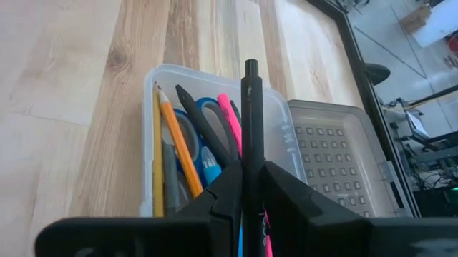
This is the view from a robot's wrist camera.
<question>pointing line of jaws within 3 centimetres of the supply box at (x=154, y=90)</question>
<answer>Nope.</answer>
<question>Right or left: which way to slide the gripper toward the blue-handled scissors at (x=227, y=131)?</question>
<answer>Left.</answer>
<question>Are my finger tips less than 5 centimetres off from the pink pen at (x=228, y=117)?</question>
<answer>Nope.</answer>
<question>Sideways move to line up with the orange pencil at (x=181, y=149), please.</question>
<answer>4.2 centimetres to the left.</answer>
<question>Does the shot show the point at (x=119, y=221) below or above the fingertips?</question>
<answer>Below.</answer>
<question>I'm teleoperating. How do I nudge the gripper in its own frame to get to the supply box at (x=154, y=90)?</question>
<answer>6.3 centimetres to the left, 2.5 centimetres up, 6.4 centimetres forward.</answer>
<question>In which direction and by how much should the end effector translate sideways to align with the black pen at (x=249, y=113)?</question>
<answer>0.2 centimetres to the left.</answer>
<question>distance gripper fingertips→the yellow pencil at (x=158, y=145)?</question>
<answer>6.6 centimetres.</answer>
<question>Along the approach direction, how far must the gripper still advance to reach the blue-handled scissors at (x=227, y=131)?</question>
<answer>8.4 centimetres.</answer>
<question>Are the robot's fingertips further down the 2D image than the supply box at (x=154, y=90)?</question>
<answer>Yep.</answer>
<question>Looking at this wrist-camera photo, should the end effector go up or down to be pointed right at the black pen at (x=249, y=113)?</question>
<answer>Up.</answer>
